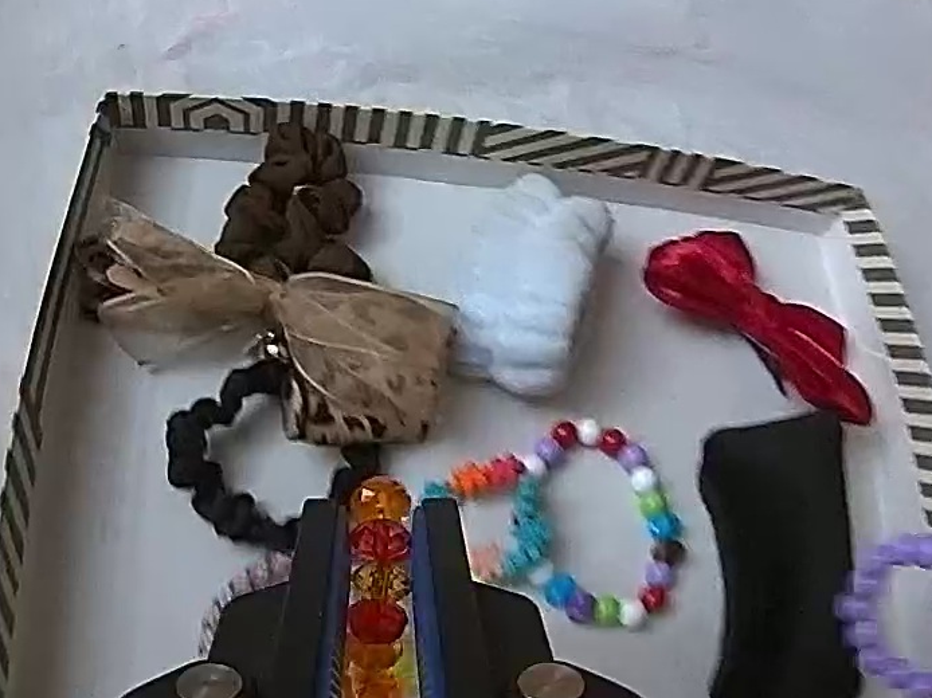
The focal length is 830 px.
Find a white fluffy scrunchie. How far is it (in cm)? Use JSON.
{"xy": [535, 250], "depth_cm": 27.7}
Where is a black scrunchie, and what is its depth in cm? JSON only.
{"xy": [230, 510], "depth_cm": 24.5}
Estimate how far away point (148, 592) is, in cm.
23.7
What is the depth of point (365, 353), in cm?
25.6
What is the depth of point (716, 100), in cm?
37.8
